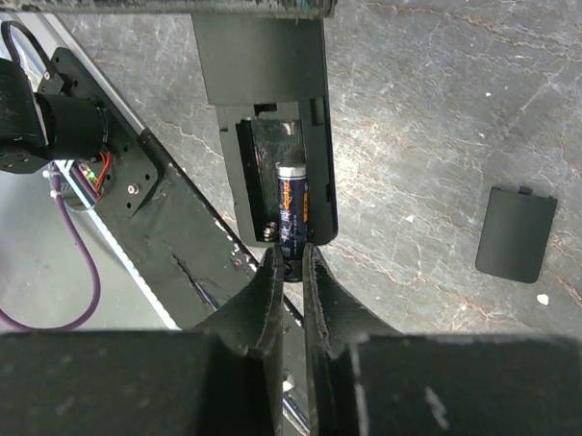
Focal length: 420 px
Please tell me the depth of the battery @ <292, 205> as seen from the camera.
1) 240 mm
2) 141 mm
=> 2)
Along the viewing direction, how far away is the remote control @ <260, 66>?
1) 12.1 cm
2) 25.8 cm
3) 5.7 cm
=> 1)
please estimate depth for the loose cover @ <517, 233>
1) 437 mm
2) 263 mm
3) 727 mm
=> 2)
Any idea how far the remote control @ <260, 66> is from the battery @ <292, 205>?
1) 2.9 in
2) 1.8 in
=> 2)
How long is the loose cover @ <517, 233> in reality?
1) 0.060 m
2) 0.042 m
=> 1)
